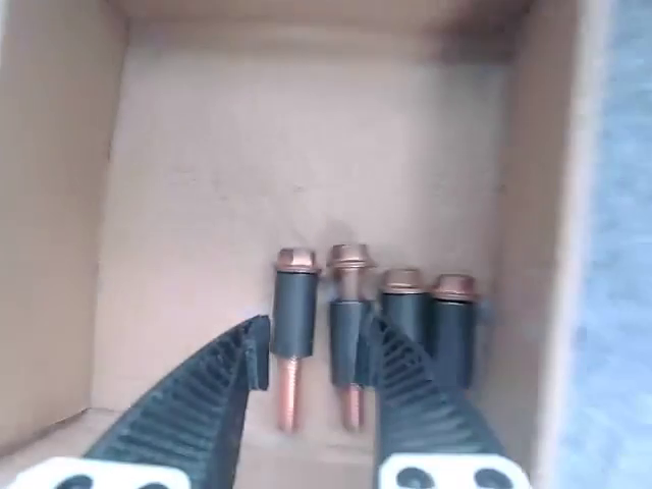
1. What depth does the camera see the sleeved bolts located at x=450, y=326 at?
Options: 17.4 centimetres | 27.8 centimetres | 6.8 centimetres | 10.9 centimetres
17.4 centimetres
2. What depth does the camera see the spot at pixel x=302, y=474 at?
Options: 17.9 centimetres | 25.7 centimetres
17.9 centimetres
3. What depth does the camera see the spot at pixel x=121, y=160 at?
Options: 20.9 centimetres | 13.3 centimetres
20.9 centimetres
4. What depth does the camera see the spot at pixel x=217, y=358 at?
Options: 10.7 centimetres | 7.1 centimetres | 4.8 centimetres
10.7 centimetres
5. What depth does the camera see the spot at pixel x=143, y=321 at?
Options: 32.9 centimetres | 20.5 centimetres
20.5 centimetres
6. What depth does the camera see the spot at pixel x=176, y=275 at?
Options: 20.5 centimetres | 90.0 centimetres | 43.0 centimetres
20.5 centimetres
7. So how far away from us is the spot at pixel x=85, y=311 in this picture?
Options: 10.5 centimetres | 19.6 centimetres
19.6 centimetres
